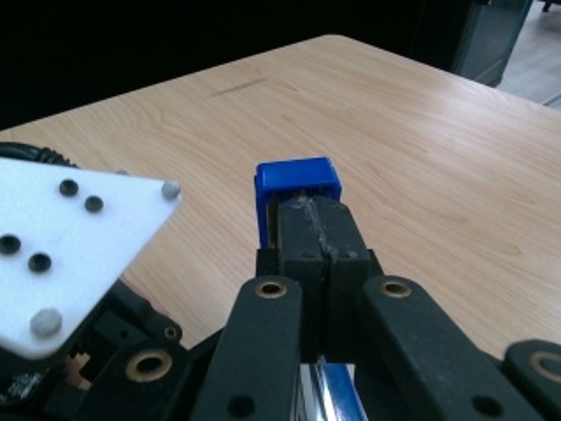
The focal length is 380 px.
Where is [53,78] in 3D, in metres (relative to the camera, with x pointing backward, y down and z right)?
(-0.582, -0.204, -0.350)

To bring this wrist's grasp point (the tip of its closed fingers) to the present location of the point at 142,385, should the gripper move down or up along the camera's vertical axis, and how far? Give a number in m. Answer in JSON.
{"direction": "down", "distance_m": 0.018}

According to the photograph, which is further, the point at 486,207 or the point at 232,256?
the point at 486,207

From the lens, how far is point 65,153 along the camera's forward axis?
357 millimetres

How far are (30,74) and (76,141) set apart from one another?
28.5 centimetres

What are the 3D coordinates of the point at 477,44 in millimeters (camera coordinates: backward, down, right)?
(-1415, -620, 738)

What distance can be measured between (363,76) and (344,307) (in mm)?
462

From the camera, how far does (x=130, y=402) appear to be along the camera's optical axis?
0.161 feet

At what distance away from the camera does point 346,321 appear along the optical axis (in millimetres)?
78

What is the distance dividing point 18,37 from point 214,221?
0.47m

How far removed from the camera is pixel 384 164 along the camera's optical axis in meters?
0.34

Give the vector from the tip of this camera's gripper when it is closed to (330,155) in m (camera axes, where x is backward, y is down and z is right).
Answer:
(-0.243, -0.058, 0.038)

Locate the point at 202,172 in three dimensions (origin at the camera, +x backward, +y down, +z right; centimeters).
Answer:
(-33.4, -3.3, -6.8)

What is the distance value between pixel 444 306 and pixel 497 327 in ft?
0.10

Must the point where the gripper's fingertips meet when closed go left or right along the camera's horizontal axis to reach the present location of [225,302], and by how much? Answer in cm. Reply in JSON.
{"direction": "left", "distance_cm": 4.3}

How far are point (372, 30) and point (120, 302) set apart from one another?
3.781ft

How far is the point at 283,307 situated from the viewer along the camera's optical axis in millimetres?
65

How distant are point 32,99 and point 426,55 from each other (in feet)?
3.95

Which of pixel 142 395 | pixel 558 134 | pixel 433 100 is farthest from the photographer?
pixel 433 100

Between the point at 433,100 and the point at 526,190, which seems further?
the point at 433,100

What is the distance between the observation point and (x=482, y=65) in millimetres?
1571

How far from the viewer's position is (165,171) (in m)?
0.34

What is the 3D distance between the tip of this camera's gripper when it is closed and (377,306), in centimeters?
4.9

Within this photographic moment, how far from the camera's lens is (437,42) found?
1.28m

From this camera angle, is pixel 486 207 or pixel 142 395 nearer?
pixel 142 395

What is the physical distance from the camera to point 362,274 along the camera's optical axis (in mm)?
77

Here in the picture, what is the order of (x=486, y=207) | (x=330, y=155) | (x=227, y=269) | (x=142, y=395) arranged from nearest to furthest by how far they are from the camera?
(x=142, y=395) < (x=227, y=269) < (x=486, y=207) < (x=330, y=155)
